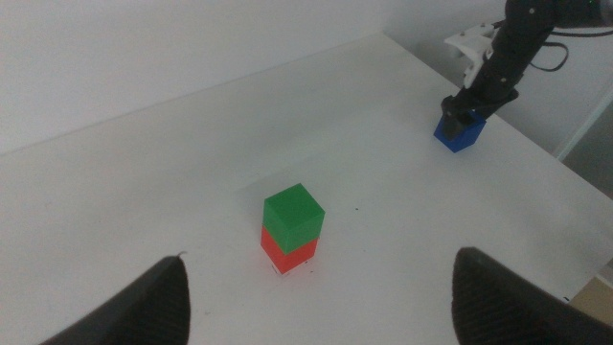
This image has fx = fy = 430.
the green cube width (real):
7 cm
